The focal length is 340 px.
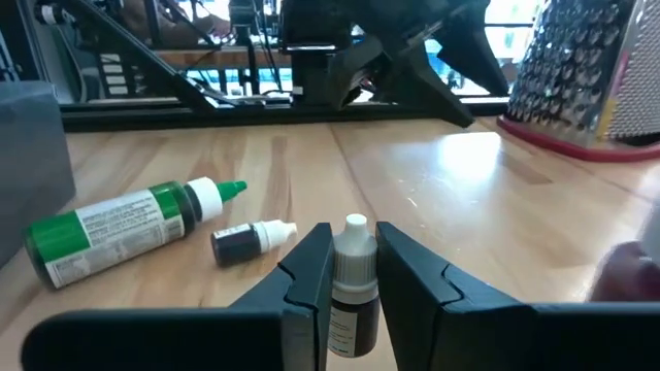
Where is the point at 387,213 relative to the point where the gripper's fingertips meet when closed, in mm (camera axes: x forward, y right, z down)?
(126, 31, 4)

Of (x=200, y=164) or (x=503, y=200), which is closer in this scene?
(x=503, y=200)

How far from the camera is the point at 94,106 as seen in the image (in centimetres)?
43.9

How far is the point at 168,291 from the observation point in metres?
0.168

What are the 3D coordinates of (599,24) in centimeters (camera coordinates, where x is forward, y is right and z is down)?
(29.9, 24.6, -14.3)

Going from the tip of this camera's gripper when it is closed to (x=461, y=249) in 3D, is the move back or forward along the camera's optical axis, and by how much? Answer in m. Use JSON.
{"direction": "forward", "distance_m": 0.090}

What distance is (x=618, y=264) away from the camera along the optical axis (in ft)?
0.227

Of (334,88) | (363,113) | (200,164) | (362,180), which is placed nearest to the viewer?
(334,88)

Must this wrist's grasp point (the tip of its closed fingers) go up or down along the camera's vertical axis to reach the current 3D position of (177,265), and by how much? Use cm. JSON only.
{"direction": "down", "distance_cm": 2.8}

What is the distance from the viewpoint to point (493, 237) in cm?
21.0

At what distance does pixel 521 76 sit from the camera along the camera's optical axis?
0.384 metres

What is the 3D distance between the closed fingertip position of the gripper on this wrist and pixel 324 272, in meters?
0.038

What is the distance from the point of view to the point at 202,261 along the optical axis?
7.44 inches

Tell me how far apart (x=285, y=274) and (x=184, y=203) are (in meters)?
0.151

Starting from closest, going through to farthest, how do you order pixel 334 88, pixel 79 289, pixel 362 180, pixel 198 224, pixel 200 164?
pixel 79 289
pixel 198 224
pixel 334 88
pixel 362 180
pixel 200 164

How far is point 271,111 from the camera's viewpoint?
0.423 meters

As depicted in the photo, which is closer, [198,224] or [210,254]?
[210,254]

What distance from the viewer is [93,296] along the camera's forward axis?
0.540ft

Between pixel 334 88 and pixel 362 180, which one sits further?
pixel 362 180

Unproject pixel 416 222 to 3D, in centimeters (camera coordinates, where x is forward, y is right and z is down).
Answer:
(22.6, 5.9, 2.7)

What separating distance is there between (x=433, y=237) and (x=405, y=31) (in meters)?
0.161

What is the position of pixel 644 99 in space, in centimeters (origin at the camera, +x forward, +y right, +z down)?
(30.9, 29.4, -7.7)

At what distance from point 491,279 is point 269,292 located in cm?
15.2

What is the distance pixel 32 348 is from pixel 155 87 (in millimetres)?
422

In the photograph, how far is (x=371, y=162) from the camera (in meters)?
0.320

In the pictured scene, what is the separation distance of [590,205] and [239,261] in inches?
9.95
